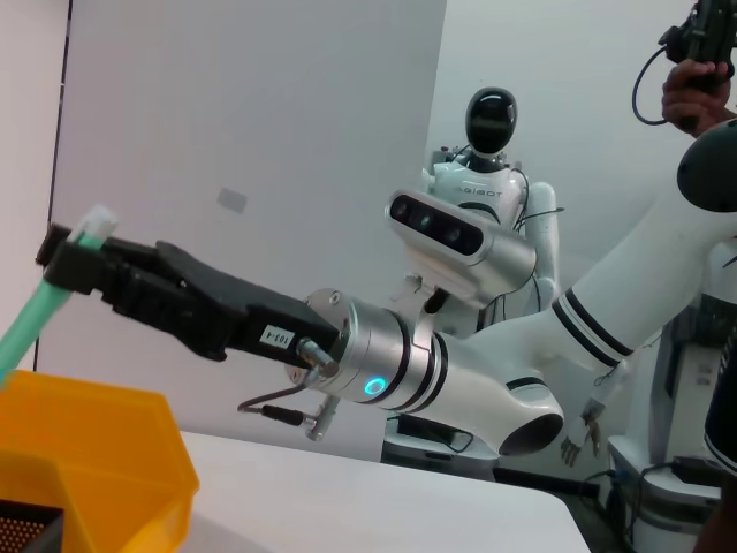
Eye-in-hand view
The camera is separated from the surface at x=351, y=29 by 756 mm.
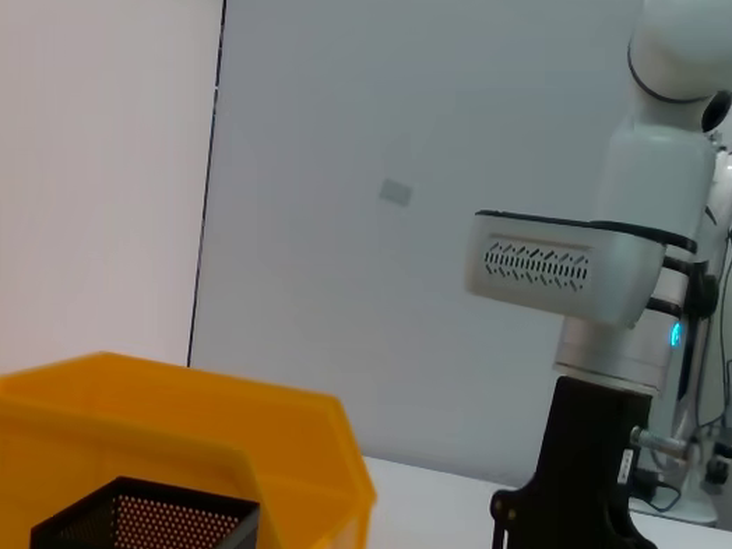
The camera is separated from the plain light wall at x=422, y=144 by 826 mm.
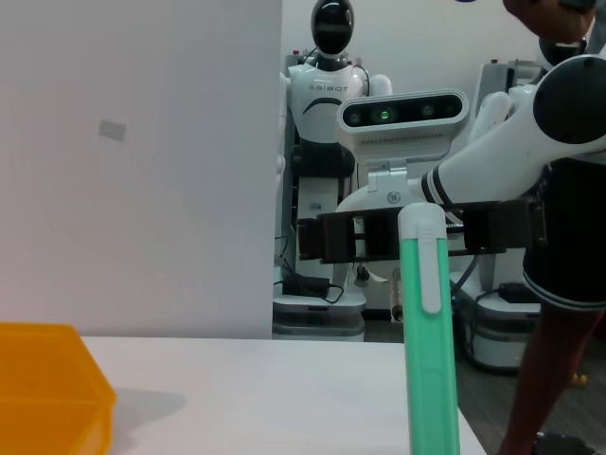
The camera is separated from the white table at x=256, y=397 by 601 mm.
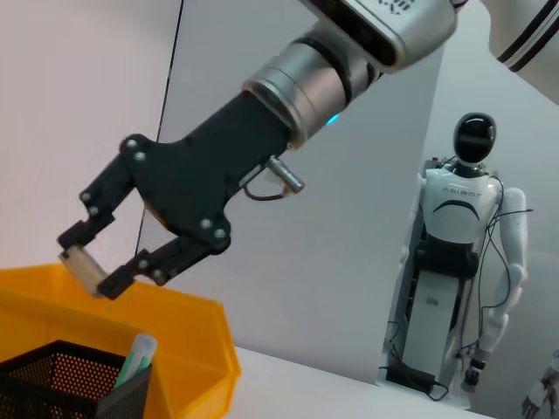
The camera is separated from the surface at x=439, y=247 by 2318 mm.
